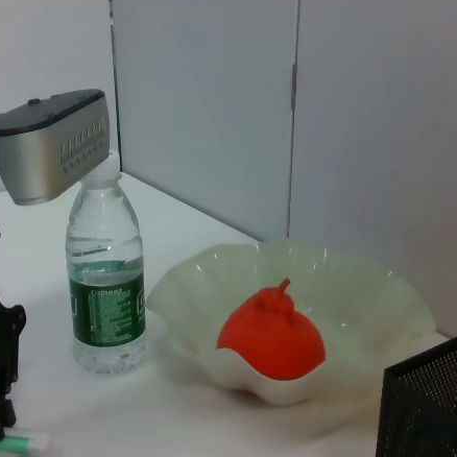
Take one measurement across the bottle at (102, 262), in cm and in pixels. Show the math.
Actual size ≈ 5.9 cm
Edge pixels: (67, 265), (143, 259)
Size in pixels = √((143 - 67)² + (265 - 259)²) = 76 px
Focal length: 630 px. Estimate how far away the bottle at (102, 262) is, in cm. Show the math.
Depth = focal length × actual size / size in pixels = 630 × 5.9 / 76 = 48.9 cm
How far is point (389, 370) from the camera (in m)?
0.328
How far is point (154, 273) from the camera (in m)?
0.681
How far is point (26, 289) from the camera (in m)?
0.651
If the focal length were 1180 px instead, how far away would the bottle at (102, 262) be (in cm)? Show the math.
Depth = focal length × actual size / size in pixels = 1180 × 5.9 / 76 = 91.6 cm
